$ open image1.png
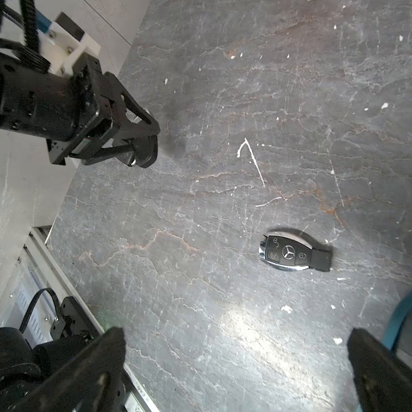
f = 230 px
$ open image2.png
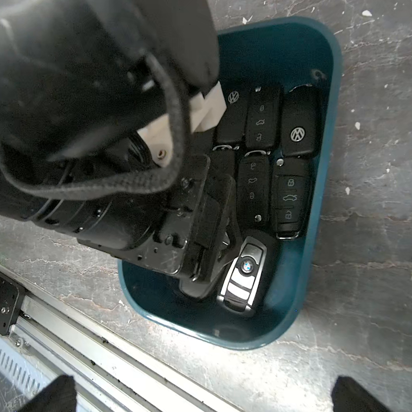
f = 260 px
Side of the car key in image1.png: right.
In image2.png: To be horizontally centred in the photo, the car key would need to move left.
